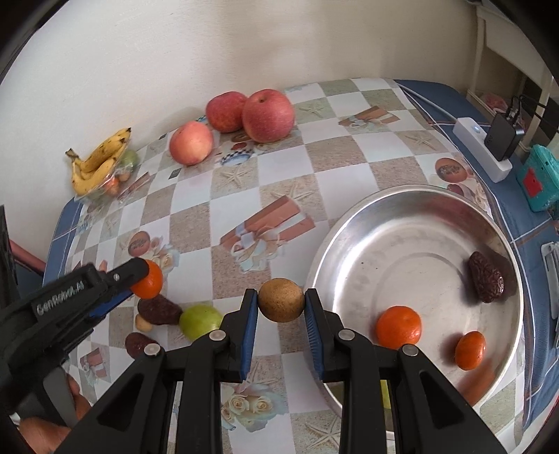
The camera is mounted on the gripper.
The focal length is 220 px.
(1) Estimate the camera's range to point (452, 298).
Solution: around 15.4cm
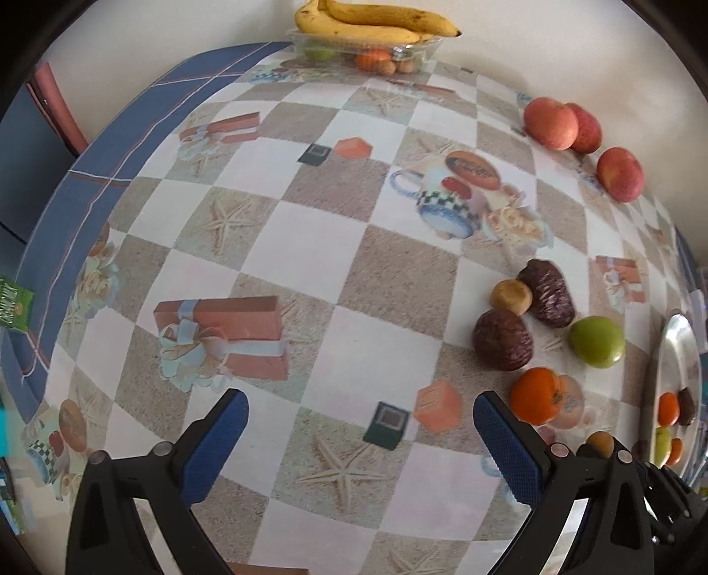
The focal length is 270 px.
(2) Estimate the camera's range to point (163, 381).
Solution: around 13.8cm
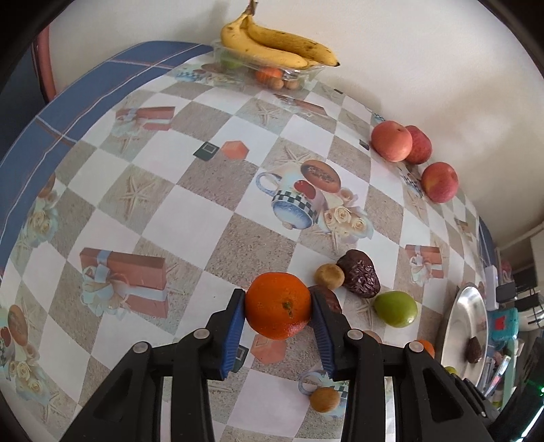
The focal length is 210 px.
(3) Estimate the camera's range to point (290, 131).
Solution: around 24.9cm
